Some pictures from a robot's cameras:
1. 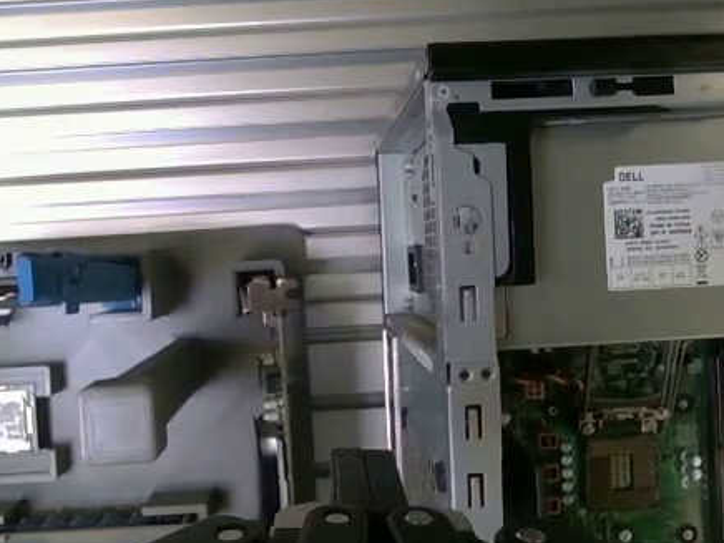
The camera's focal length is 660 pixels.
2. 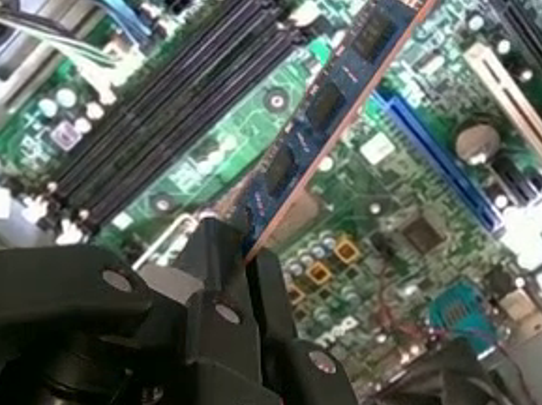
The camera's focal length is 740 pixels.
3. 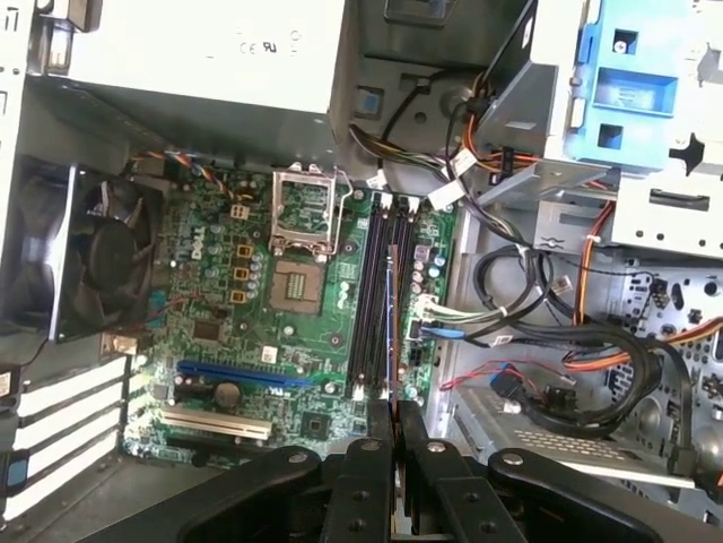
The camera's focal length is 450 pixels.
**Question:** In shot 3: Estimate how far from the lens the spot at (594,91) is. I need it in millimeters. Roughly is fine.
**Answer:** 200

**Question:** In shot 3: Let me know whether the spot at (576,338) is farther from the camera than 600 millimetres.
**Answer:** no

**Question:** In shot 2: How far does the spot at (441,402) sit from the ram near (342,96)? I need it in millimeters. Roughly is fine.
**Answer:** 216

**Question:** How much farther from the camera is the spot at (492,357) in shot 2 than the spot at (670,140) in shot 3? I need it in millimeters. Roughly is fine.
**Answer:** 178

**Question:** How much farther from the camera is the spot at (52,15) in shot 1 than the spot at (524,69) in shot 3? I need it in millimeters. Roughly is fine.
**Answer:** 142

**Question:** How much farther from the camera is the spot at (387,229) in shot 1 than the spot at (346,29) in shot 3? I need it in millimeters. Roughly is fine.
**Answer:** 136

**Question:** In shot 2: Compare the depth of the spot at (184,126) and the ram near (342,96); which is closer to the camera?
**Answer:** ram near (342,96)

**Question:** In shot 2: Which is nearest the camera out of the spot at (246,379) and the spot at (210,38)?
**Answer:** spot at (246,379)

